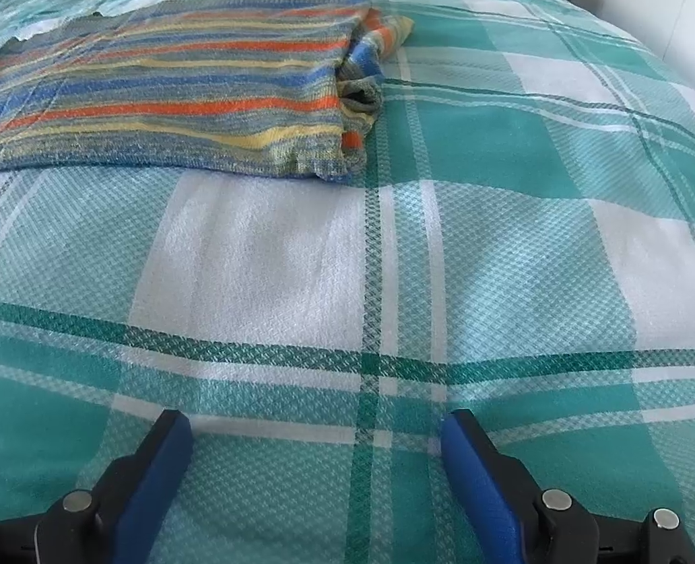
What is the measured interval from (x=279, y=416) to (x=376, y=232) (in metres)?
0.069

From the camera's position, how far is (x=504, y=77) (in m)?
0.227

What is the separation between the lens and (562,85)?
22.7cm

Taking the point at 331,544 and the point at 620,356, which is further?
the point at 620,356

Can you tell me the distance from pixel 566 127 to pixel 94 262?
0.235 metres

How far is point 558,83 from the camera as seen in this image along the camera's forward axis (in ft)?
0.751

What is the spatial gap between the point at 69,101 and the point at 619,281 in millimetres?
283

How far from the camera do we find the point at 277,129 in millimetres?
166

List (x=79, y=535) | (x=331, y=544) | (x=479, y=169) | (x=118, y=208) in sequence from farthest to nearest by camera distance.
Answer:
(x=479, y=169)
(x=118, y=208)
(x=331, y=544)
(x=79, y=535)

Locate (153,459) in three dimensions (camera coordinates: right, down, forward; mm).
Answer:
(-42, 39, 77)

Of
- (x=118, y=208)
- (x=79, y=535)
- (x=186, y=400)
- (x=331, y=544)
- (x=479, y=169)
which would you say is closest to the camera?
(x=79, y=535)

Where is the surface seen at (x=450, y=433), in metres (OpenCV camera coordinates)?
(0.026, 0.037, 0.096)

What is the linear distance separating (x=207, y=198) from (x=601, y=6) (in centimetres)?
185.9

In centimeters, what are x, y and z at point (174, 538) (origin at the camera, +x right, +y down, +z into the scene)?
(-4.1, 6.2, 8.0)

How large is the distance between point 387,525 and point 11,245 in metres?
0.168

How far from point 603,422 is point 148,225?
0.163 m

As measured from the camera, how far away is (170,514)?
85 millimetres

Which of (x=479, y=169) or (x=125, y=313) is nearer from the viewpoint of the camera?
(x=125, y=313)

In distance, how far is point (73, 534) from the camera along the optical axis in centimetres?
5.1

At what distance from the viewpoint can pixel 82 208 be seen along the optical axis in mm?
138

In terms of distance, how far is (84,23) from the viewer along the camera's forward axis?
0.292 meters

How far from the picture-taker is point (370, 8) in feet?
0.945

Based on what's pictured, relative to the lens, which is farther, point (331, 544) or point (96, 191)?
point (96, 191)
